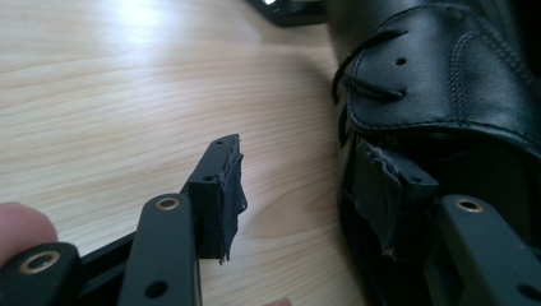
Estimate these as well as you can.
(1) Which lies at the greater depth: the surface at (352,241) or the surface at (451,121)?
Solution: surface at (352,241)
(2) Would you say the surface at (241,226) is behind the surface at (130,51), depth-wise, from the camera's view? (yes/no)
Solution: no
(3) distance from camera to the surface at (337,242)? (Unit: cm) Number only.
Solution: 14
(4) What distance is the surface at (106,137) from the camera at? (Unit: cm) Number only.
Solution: 13
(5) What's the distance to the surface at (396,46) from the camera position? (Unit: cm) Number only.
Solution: 11
